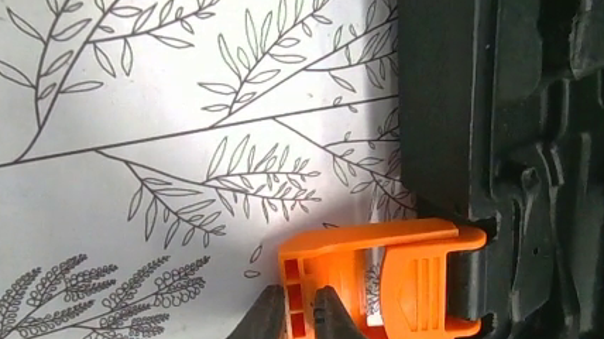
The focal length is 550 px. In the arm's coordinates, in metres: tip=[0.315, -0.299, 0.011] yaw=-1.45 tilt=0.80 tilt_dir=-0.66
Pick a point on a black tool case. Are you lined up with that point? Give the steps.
Black tool case: pixel (580, 31)
Where the gripper would land if lowered vertically: (286, 291)
Gap right in the image ≈ 0.049 m
Gap up in the image ≈ 0.069 m
Image right, in the arm's axes = (cos(yaw), sin(yaw)) = (cos(-1.45), sin(-1.45)) = (0.121, -0.993)
Image up, in the arm's axes = (-sin(yaw), cos(yaw)) = (0.993, 0.121)
Move = gap right * image right + gap up * image up = 0.049 * (0.121, -0.993) + 0.069 * (0.993, 0.121) = (0.074, -0.040) m
Target = tip + move = (0.315, -0.299) + (0.074, -0.040) = (0.389, -0.339) m
Distance to move = sqrt(0.074^2 + (-0.040)^2) = 0.084 m
Lined up (within 0.02 m)? 0.084 >= 0.02, so no
